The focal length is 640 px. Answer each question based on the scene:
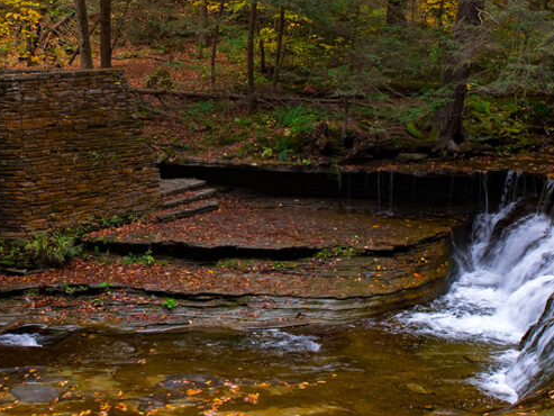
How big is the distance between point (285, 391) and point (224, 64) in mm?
13663

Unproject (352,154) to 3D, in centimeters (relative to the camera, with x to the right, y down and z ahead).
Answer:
(174, -128, 1514)

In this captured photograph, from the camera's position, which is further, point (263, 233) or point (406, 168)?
point (406, 168)

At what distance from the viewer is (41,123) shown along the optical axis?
448 inches

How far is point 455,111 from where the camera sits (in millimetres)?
15086

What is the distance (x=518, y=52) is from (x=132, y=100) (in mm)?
7749

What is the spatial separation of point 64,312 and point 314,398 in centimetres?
438

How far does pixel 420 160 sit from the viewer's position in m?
15.1

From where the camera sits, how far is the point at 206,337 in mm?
9007

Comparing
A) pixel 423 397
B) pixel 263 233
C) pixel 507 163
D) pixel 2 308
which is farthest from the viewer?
pixel 507 163

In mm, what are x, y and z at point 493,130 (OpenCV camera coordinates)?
(5260, -1922, 15982)

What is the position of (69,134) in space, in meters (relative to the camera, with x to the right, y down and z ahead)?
(-3.95, -1.40, 11.72)

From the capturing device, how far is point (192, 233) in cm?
1200

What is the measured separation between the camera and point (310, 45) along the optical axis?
16195mm

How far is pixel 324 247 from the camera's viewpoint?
11696 mm

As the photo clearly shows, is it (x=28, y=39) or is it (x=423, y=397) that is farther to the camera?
(x=28, y=39)

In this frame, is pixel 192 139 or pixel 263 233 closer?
pixel 263 233

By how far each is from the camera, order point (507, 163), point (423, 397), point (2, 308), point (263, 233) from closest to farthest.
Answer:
point (423, 397) → point (2, 308) → point (263, 233) → point (507, 163)

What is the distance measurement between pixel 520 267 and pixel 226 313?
5.13 m

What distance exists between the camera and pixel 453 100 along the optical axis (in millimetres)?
14825

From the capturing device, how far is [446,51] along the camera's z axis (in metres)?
14.7

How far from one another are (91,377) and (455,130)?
10.6 meters

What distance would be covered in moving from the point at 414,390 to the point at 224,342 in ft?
8.46
